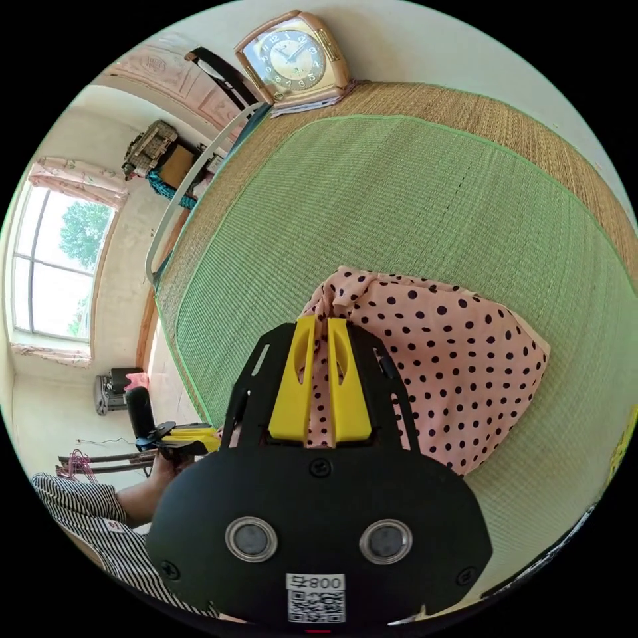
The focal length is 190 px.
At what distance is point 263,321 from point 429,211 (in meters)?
0.285

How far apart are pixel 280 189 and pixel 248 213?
94mm

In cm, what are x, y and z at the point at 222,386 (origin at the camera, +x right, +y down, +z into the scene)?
(-19.2, 12.1, 31.7)

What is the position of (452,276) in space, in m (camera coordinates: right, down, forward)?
(0.142, -0.051, 0.170)

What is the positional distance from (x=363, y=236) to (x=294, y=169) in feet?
0.800

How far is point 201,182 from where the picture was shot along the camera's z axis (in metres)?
1.168

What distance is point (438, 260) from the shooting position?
0.583 feet

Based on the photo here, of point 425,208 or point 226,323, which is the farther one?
point 226,323

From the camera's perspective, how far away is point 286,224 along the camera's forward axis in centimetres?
29.2

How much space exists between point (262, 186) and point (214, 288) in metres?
0.255

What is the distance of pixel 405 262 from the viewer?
0.196 meters

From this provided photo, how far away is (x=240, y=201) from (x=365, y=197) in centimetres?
32.9

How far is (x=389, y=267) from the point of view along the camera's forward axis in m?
0.205

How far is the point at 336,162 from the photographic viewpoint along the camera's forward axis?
0.255 meters

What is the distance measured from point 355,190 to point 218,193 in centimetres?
49.1

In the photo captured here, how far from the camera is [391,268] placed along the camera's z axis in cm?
20.3

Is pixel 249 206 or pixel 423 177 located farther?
pixel 249 206

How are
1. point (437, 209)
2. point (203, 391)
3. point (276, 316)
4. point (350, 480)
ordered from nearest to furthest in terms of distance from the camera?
point (350, 480)
point (437, 209)
point (276, 316)
point (203, 391)

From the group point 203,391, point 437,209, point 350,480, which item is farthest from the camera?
point 203,391

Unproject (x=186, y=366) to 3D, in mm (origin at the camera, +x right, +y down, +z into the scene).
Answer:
(-335, 106, 383)

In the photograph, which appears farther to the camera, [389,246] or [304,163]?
[304,163]

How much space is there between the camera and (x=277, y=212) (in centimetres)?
30.7

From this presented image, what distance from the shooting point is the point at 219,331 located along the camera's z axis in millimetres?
336
